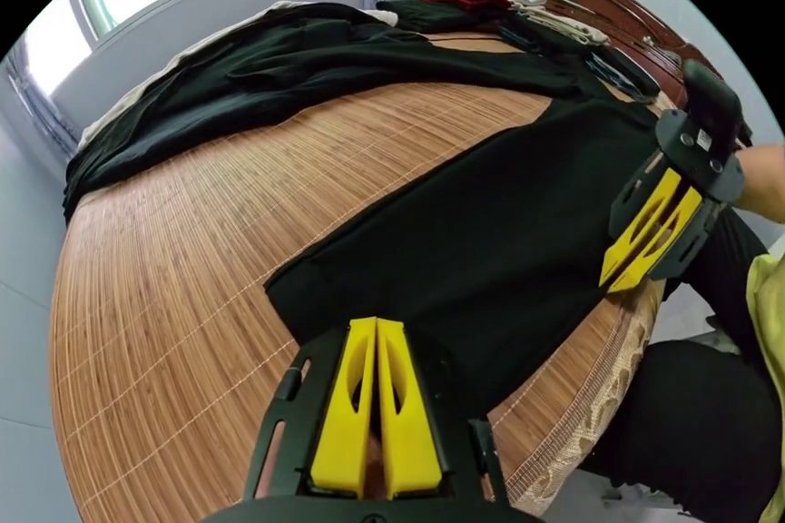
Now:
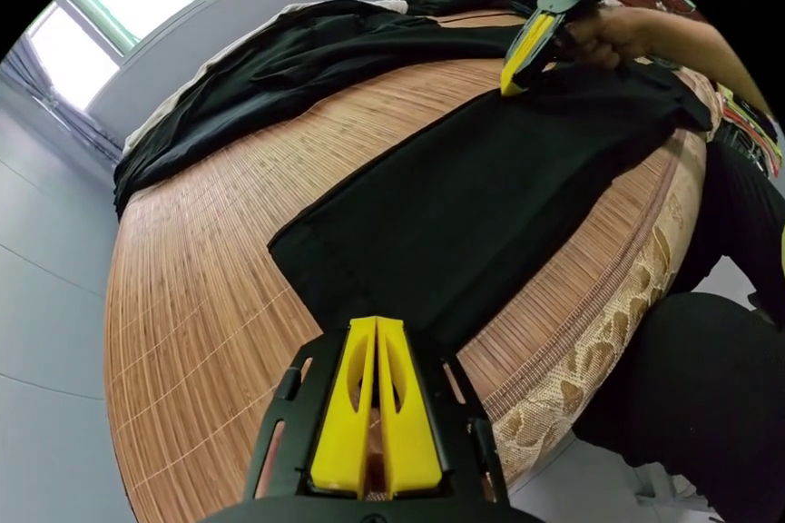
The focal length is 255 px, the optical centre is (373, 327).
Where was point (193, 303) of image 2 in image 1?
[157, 350]
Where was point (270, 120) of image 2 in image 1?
[247, 124]
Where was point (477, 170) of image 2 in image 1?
[501, 220]
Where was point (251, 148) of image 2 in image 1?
[224, 155]
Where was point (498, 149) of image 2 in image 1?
[517, 197]
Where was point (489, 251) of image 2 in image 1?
[521, 315]
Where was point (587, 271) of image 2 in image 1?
[598, 333]
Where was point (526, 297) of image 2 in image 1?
[552, 362]
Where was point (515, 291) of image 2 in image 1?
[543, 356]
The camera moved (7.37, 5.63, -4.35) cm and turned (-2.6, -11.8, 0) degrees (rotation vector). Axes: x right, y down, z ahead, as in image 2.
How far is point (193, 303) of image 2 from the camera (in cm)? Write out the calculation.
Match in image 1: (157, 350)
Lens distortion: too large to triangulate
Depth by eye: about 36.2 cm
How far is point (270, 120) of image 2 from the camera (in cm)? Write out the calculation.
Match in image 1: (247, 124)
Lens distortion: too large to triangulate
Depth by eye: about 50.8 cm
